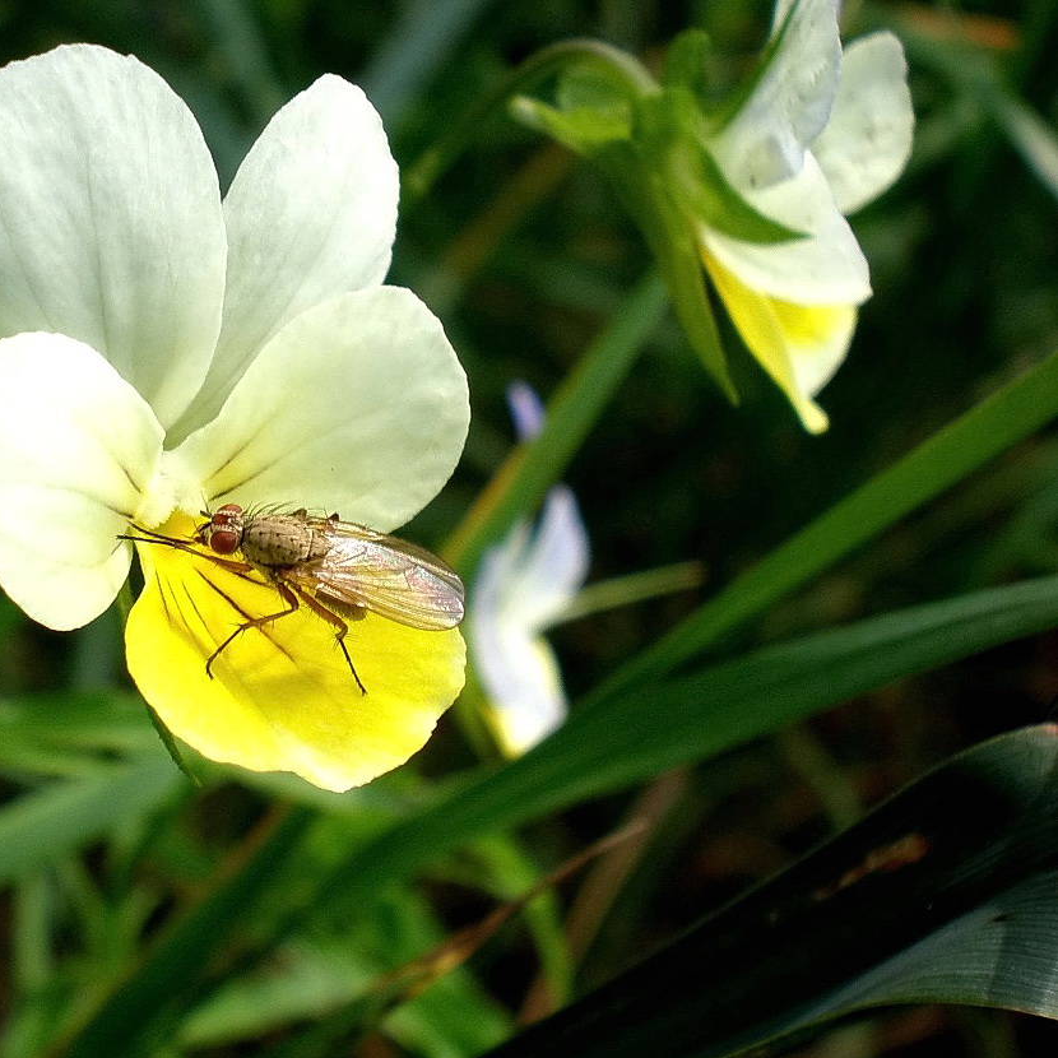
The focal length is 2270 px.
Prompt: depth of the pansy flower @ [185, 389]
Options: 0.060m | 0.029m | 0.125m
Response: 0.060m

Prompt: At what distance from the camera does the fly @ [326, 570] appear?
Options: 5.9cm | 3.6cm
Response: 5.9cm

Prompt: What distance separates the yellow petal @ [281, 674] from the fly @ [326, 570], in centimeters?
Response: 0.3cm

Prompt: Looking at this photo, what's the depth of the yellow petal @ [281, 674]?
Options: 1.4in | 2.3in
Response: 2.3in

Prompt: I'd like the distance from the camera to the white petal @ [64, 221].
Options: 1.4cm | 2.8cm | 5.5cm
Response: 5.5cm

